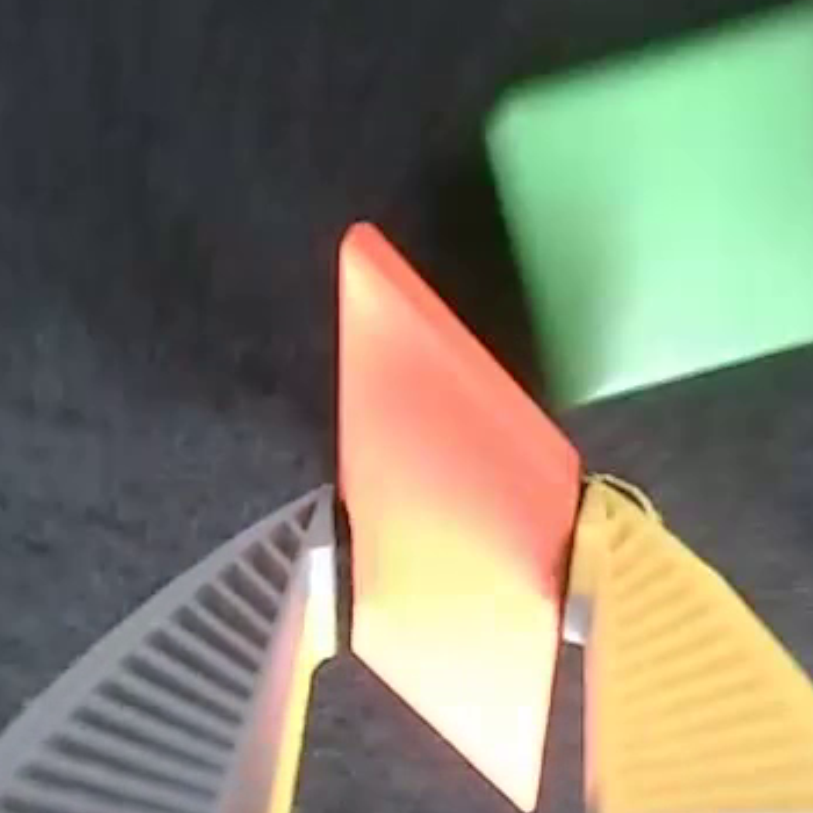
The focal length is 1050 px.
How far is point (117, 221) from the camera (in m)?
0.118
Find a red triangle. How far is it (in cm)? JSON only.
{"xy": [461, 477], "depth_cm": 12.2}
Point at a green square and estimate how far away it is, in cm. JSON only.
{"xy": [686, 198], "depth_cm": 12.2}
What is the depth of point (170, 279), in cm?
12.2
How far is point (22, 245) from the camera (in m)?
0.118
